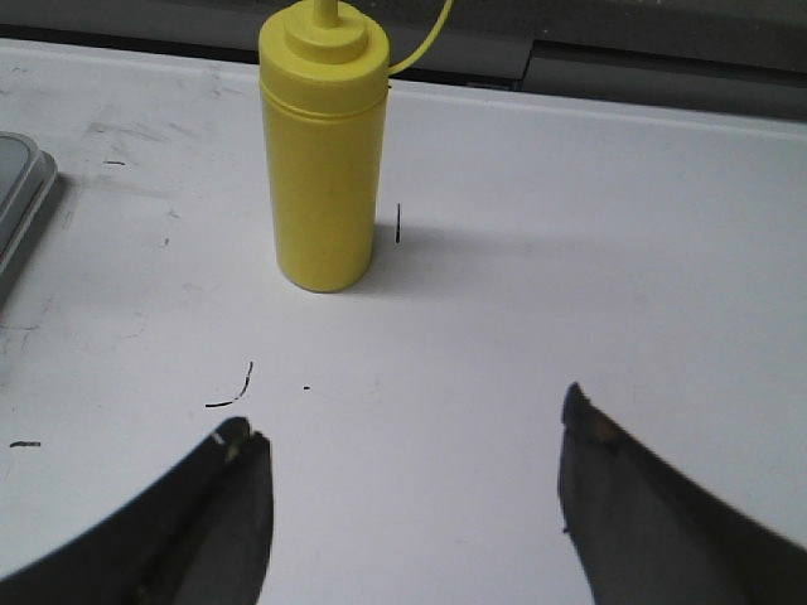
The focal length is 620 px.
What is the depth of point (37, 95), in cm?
48.3
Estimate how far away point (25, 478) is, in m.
0.32
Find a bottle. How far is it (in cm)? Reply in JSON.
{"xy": [323, 51], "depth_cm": 27.0}
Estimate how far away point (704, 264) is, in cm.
45.5
